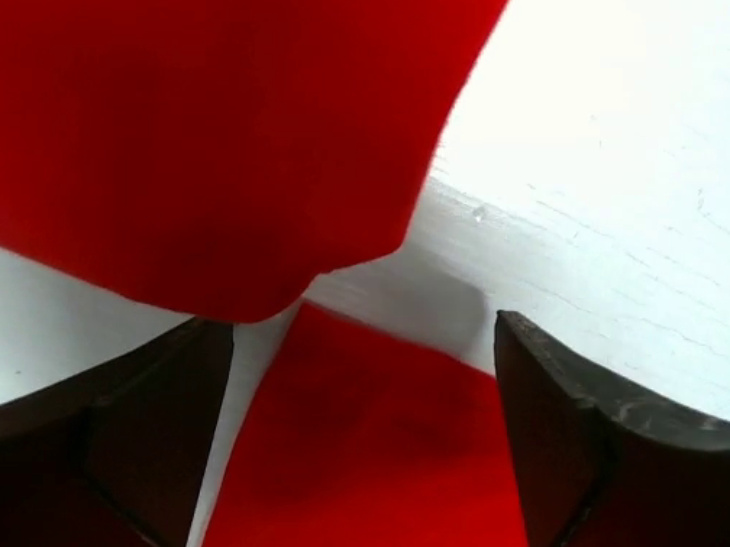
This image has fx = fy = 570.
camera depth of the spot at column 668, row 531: 5.7 centimeters
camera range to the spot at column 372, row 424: 16.6 centimeters
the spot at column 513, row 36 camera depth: 13.8 centimeters
